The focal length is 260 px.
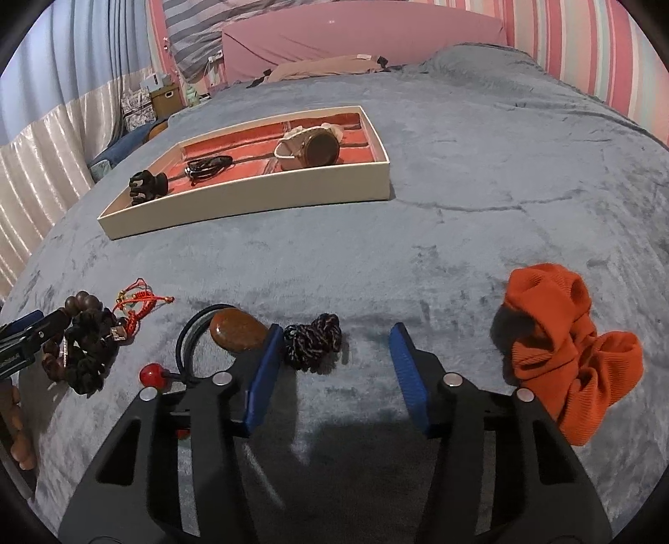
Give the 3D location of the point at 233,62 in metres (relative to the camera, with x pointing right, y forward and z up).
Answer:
(-0.714, 1.292, 1.436)

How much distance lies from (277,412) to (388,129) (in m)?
0.382

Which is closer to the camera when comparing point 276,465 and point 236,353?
point 276,465

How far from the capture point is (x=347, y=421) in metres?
0.098

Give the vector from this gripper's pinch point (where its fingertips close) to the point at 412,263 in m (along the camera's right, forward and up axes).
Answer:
(0.049, 0.030, 0.038)

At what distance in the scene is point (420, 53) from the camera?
1168 mm

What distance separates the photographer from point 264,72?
1339 mm

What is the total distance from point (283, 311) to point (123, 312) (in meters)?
0.131

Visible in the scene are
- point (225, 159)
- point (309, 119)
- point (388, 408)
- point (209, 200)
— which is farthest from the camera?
point (309, 119)

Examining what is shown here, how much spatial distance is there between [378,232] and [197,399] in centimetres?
15.5

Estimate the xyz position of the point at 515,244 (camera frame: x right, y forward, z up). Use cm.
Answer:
(13.8, 16.2, 1.7)

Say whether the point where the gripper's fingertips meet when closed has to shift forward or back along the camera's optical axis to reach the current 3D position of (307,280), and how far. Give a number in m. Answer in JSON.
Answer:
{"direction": "forward", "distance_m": 0.028}

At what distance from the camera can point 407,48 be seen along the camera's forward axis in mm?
1166

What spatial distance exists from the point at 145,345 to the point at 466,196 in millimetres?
280

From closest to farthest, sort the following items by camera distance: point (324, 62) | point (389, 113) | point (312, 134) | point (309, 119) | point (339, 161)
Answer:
point (312, 134) → point (339, 161) → point (309, 119) → point (389, 113) → point (324, 62)

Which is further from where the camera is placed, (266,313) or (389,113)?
(389,113)

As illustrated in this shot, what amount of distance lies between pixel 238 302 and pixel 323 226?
8.5cm

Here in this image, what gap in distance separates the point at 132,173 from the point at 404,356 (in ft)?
2.005

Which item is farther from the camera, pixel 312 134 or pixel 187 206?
pixel 312 134

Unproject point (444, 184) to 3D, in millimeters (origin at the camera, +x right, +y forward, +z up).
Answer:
(106, 225, 78)

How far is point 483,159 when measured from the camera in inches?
10.45

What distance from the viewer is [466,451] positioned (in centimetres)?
4.5

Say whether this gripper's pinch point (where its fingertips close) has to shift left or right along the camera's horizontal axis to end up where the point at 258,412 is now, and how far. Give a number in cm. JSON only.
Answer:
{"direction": "left", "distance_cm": 2.4}

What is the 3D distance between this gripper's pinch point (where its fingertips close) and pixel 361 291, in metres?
0.033

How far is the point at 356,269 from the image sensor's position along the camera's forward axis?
161mm

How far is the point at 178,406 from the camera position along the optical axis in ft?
0.203

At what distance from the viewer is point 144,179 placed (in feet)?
0.834
